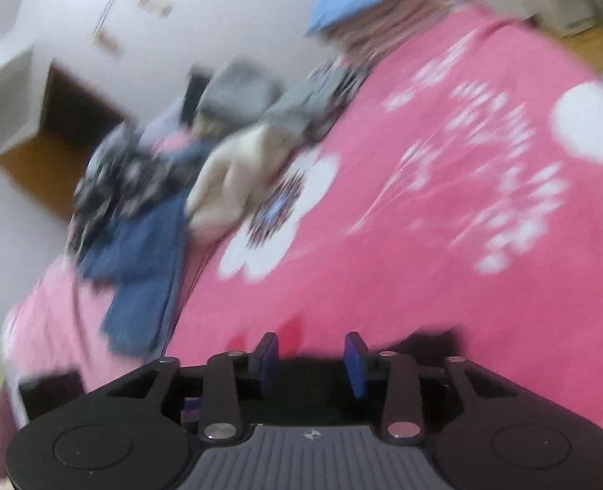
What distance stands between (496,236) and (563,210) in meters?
0.045

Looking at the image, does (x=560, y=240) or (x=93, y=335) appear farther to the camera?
(x=93, y=335)

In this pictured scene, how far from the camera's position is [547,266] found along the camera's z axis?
0.394 ft

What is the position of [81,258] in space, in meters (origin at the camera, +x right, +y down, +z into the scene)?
(-0.488, 0.023, 0.570)

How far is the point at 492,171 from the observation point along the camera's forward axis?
0.181 m

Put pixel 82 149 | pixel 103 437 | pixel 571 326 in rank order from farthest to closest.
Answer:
pixel 82 149 → pixel 571 326 → pixel 103 437

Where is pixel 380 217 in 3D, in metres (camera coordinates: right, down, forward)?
(0.065, -0.024, 0.254)

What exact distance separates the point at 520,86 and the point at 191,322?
51.5cm

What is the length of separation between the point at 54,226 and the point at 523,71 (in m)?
2.825

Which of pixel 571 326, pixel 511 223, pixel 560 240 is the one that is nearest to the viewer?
pixel 571 326

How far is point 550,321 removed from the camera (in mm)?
106

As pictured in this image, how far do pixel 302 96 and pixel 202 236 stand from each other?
0.308 metres

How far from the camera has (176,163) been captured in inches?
20.49

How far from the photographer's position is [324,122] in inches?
18.78

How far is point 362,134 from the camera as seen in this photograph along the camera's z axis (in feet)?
1.221

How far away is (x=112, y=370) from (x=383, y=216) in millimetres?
542

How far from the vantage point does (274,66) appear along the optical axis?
4.932 ft

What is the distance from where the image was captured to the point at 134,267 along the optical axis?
0.529 meters

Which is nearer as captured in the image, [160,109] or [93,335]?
[93,335]

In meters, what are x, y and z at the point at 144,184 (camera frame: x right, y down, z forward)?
(-0.302, -0.120, 0.543)

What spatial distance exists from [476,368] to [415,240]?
0.143m

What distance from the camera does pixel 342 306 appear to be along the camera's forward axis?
0.232m

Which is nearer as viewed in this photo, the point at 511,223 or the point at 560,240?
the point at 560,240
